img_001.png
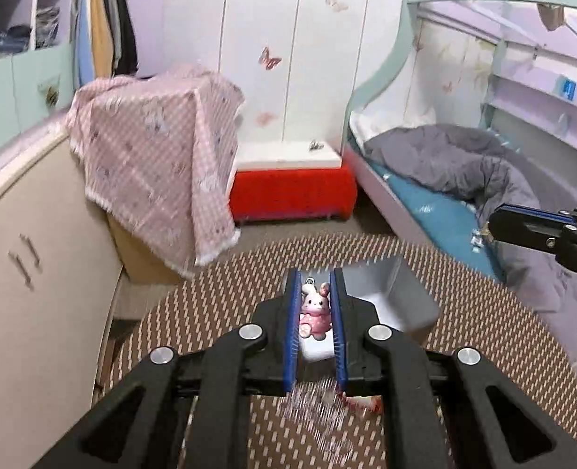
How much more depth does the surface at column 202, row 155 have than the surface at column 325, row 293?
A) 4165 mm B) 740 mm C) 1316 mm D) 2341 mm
B
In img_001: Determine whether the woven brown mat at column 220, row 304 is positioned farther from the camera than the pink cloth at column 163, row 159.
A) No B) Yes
A
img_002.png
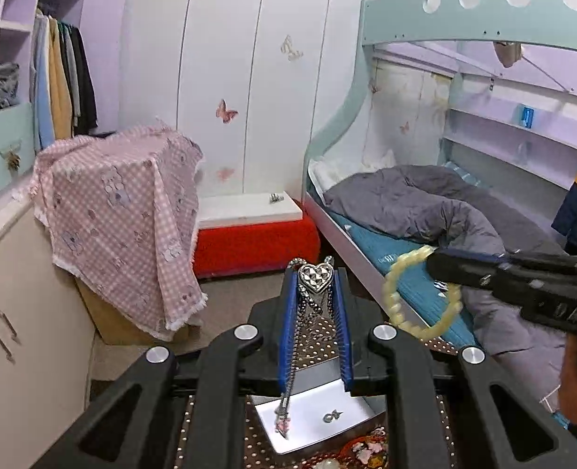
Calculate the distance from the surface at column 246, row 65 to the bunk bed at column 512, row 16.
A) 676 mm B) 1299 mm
B
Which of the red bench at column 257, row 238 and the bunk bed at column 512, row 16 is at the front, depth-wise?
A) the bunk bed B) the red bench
A
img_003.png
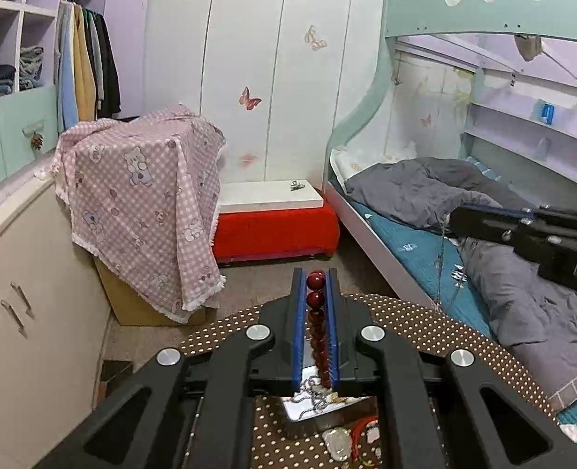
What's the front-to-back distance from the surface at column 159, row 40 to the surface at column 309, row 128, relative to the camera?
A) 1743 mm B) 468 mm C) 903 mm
B
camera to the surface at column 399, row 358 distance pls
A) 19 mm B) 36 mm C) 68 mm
C
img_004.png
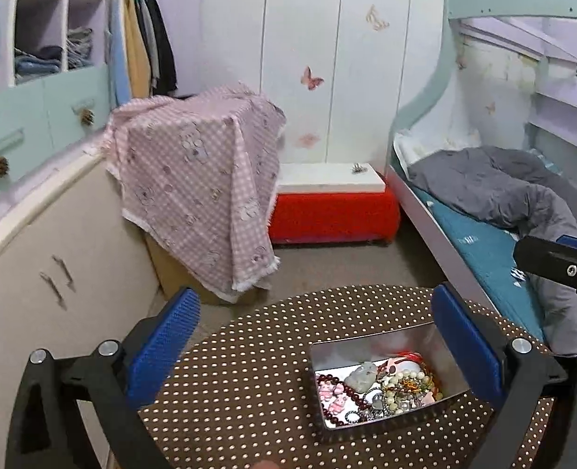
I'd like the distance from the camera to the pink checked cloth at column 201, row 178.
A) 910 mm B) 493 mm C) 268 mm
A
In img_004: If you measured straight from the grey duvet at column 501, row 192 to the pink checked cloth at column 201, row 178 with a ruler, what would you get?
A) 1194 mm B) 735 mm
A
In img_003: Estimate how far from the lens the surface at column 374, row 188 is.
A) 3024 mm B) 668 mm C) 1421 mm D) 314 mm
C
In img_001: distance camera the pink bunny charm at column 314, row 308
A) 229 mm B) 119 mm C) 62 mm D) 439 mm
B
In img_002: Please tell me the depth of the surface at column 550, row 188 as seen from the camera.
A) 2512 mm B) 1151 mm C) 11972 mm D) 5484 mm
B
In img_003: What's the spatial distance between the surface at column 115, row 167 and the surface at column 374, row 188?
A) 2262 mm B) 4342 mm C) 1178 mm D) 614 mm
C
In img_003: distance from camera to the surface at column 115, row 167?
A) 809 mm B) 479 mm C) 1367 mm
A
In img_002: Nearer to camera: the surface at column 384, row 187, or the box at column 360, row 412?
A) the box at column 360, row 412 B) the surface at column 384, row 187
A
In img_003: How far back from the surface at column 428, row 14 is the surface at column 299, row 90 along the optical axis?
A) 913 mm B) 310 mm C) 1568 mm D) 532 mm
D
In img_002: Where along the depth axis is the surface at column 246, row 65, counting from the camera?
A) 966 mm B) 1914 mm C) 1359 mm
C
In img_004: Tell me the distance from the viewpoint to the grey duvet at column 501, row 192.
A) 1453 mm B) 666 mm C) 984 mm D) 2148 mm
C
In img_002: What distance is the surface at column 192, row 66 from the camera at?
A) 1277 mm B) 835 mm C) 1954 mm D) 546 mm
A
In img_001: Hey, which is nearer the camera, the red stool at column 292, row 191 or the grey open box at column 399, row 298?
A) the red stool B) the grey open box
B
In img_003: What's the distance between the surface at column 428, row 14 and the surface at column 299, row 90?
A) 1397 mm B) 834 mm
B
